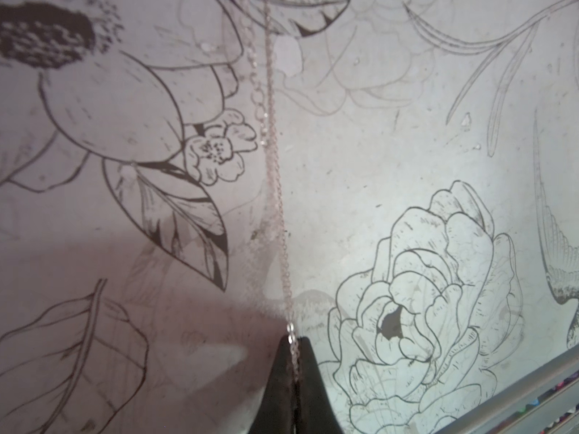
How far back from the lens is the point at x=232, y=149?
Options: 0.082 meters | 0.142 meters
0.082 meters

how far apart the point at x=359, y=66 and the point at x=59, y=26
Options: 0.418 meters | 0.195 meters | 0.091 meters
0.091 meters

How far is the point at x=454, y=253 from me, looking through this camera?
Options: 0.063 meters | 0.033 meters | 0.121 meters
0.121 meters

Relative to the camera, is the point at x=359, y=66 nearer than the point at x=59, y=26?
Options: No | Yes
No

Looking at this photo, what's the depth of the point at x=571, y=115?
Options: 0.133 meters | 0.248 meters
0.133 meters

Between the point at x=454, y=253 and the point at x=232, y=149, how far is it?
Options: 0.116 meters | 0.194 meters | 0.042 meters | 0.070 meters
0.116 meters

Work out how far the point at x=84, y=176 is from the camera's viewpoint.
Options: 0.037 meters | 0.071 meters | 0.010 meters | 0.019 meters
0.071 meters

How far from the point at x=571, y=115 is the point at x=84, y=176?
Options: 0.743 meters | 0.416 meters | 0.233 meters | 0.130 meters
0.233 meters

